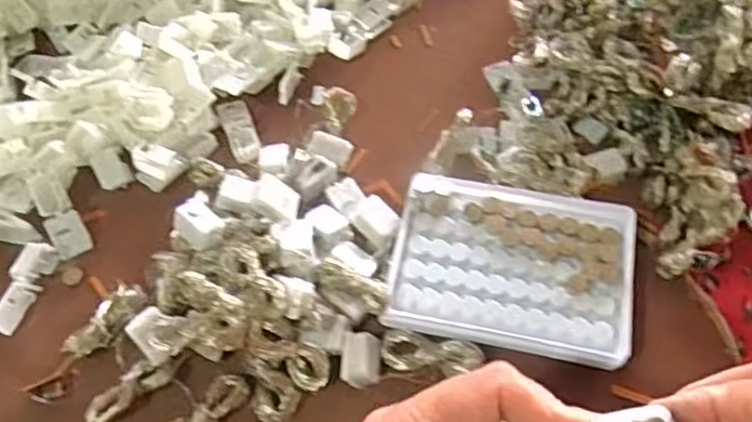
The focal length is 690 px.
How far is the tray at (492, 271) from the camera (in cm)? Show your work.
Endpoints: (393, 248), (633, 293)
Physical size ~ 13.8 cm
Apparent size = sqrt((633 - 393)**2 + (293 - 248)**2) = 244 px
Depth = focal length * physical size / apparent size = 690 * 13.8 / 244 = 39.0 cm
